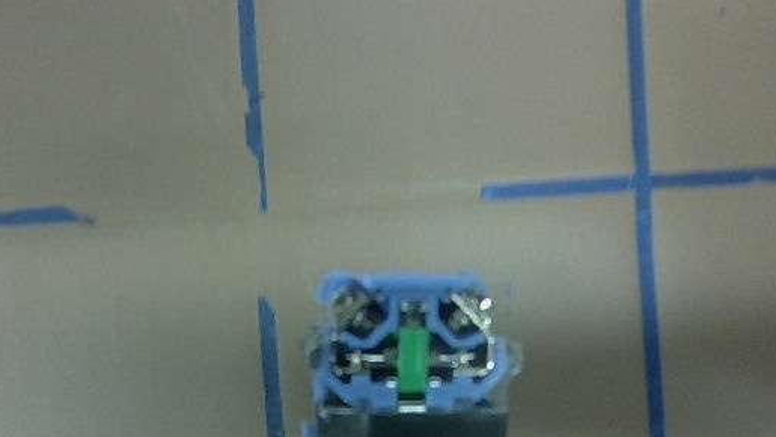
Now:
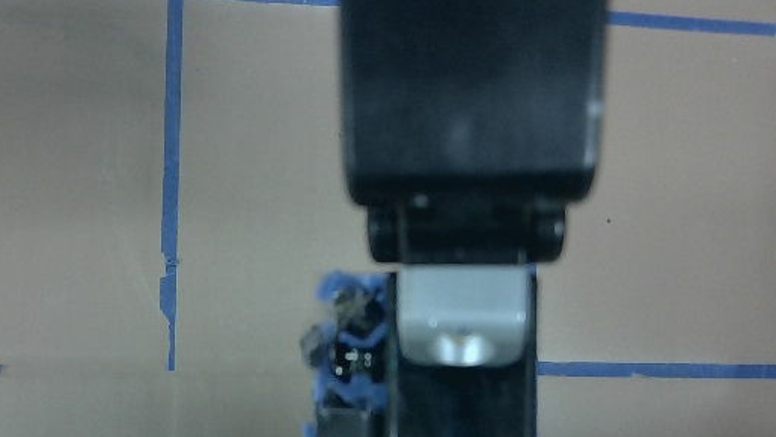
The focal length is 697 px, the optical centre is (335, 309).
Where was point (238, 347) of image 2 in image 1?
[332, 182]
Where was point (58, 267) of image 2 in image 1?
[137, 111]
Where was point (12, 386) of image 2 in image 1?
[106, 239]
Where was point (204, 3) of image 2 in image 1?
out of view
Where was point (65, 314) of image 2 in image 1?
[150, 160]
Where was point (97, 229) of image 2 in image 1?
[173, 68]
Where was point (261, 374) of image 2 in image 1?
[358, 209]
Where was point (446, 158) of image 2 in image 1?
moved
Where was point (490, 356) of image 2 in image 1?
moved
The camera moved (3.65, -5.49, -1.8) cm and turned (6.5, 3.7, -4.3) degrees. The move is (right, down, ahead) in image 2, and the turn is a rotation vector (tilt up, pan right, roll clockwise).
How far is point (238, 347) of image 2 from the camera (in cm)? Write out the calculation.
In image 1: (332, 182)
Lens distortion: small
Corrected for the turn = (332, 182) rotated by (-6.5, -3.7, 4.3) degrees = (294, 261)
Shift in y = 261 - 347 = -86 px
Pixels from centre = 261 - 309 = -48 px
Depth = (focal length · move down - pixels from centre · move ahead) / shift = (697 · (-5.49) - (-48) · (-1.8)) / (-86) = (-3826.53 - 86.4) / (-86) = -3912.93 / (-86) = 45.5 cm
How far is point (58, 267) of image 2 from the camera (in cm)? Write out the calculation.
In image 1: (137, 111)
Lens distortion: small
Corrected for the turn = (137, 111) rotated by (-6.5, -3.7, 4.3) degrees = (106, 175)
Shift in y = 175 - 267 = -92 px
Pixels from centre = 175 - 309 = -134 px
Depth = (focal length · move down - pixels from centre · move ahead) / shift = (697 · (-5.49) - (-134) · (-1.8)) / (-92) = (-3826.53 - 241.2) / (-92) = -4067.73 / (-92) = 44.2 cm
